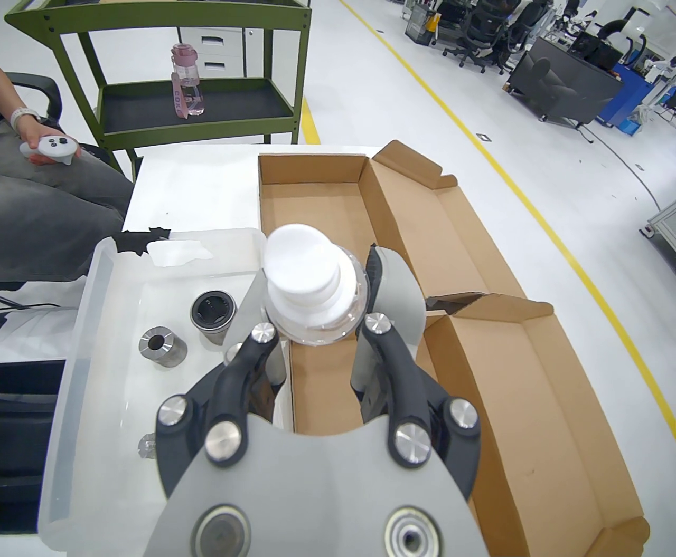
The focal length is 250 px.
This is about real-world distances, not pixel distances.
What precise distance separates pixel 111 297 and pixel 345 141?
164.8 cm

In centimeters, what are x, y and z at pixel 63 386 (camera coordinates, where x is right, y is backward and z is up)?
(-24.0, -21.1, -10.7)

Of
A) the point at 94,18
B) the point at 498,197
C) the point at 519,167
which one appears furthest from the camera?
the point at 519,167

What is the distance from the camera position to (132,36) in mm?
2153

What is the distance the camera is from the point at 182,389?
0.31 meters

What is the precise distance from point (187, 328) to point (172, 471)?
1.093 ft

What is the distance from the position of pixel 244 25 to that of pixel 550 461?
1.05 metres

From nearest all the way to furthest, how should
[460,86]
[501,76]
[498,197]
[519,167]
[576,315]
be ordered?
[576,315]
[498,197]
[519,167]
[460,86]
[501,76]

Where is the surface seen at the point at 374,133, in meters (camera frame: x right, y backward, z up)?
(0.326, -1.798, 0.980)

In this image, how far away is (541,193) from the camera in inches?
70.81

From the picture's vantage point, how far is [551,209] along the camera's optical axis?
171.3cm

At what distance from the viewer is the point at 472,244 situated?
1.689 ft

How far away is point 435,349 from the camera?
357 mm

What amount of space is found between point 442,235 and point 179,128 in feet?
2.79

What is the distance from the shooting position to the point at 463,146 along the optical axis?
1933mm

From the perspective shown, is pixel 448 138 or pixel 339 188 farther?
pixel 448 138

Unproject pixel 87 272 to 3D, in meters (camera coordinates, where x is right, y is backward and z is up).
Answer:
(-0.491, -0.493, -0.008)

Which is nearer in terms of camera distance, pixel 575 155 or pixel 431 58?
pixel 575 155

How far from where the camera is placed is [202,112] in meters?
0.92

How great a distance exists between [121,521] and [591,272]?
2.22 metres

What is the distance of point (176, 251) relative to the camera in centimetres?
33.1

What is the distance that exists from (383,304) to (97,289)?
1.082 ft

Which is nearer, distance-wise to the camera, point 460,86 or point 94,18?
point 94,18
